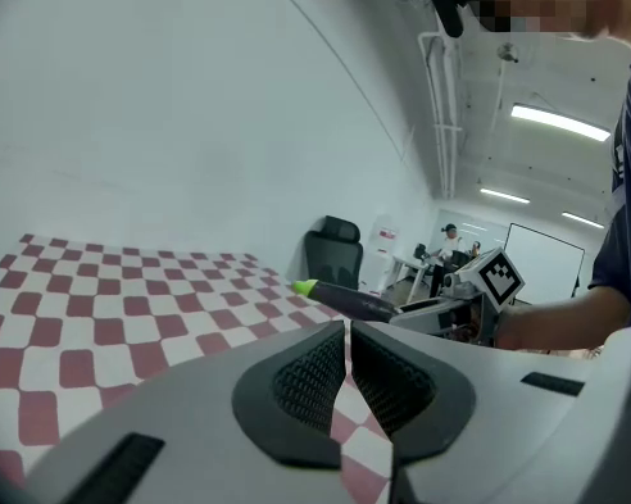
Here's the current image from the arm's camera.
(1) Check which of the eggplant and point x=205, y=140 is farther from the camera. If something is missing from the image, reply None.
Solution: point x=205, y=140
